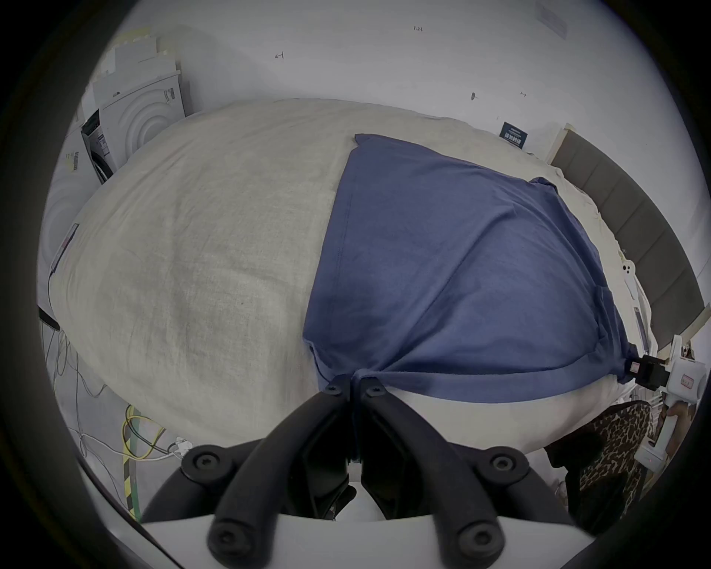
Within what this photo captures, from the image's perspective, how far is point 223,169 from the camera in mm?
275

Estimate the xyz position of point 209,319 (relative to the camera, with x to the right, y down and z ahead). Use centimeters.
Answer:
(-12.5, 2.9, 14.9)

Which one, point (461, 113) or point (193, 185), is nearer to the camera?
point (193, 185)

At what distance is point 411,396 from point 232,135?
2.031 ft

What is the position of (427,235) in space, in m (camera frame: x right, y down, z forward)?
(0.081, -0.056, 0.225)

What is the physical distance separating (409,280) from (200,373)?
197 millimetres

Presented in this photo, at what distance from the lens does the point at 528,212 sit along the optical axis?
0.303m

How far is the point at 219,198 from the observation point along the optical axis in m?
0.234

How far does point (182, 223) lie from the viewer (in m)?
0.205

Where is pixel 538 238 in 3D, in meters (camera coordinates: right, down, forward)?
(0.315, -0.082, 0.268)

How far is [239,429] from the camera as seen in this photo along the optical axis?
0.360ft

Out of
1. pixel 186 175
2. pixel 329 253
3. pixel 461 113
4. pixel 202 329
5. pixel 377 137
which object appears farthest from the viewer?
pixel 461 113

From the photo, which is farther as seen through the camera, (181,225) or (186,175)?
(186,175)

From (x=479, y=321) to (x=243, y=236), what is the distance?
0.254m

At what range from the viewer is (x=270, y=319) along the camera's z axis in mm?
157

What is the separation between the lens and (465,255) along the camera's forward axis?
0.710ft

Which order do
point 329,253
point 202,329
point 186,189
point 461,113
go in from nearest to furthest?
1. point 202,329
2. point 329,253
3. point 186,189
4. point 461,113

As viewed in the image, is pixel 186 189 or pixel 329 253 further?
pixel 186 189

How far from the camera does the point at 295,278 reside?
0.586 feet

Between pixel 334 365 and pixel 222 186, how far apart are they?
0.295 m

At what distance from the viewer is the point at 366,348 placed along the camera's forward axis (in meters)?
0.153

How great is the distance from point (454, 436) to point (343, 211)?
253mm

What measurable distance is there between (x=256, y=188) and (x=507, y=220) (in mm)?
381
